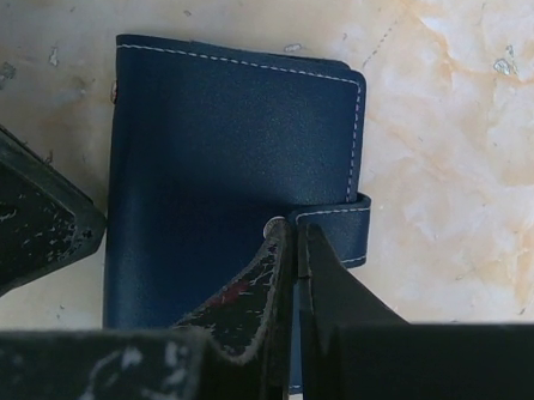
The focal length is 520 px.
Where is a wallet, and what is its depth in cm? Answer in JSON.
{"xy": [237, 121], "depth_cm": 15.7}
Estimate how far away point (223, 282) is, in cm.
16.1
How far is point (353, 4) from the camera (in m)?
0.177
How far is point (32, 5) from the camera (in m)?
0.143
